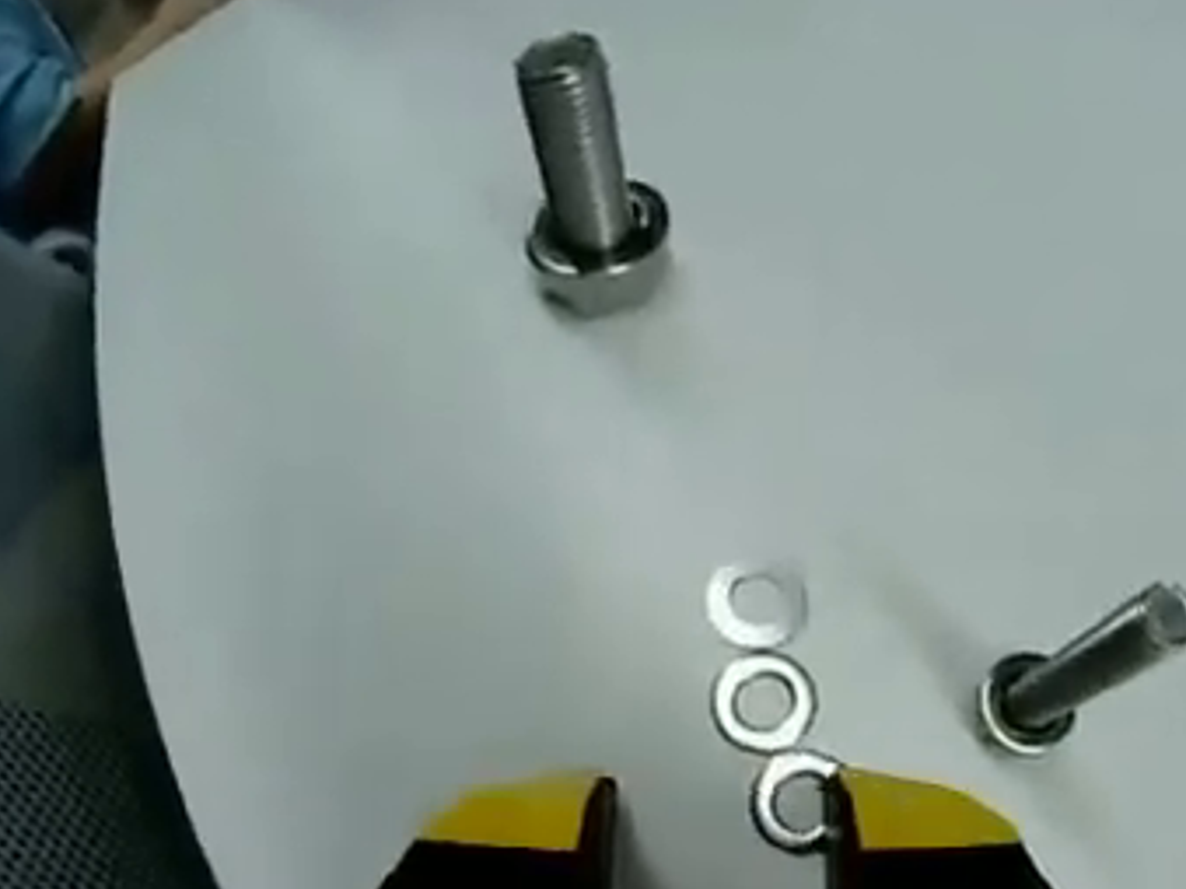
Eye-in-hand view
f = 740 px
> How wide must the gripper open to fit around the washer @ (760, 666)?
It measures about 1.9 cm.
